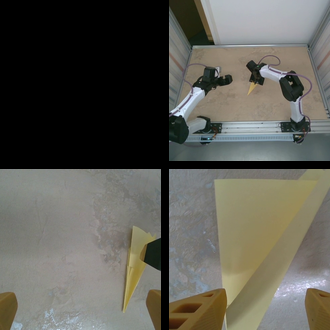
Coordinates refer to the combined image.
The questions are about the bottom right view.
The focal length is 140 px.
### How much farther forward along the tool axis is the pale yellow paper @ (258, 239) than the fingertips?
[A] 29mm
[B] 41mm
A

